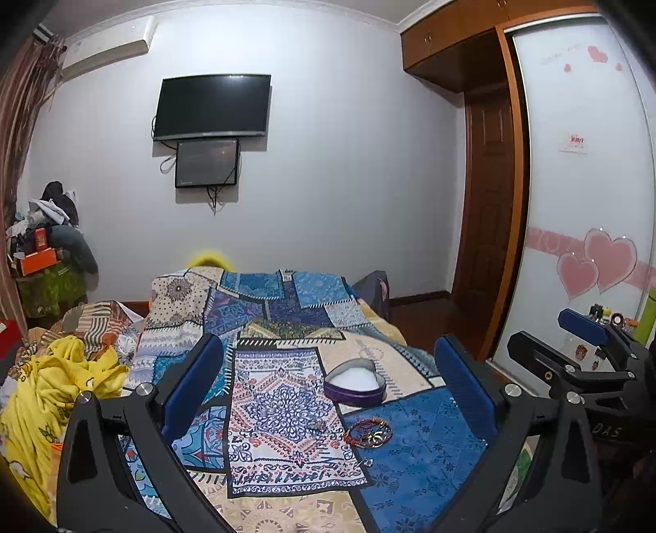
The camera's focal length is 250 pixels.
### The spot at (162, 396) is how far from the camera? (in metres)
0.06 meters.

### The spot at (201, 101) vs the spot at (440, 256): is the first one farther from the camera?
No.

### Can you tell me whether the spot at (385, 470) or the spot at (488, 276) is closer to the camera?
The spot at (385, 470).

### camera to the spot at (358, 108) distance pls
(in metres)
1.57 meters.

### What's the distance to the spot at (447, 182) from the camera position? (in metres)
2.00 meters.

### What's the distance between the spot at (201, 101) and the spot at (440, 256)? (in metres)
2.28 meters.

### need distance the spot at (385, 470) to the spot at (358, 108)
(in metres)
1.93 meters.

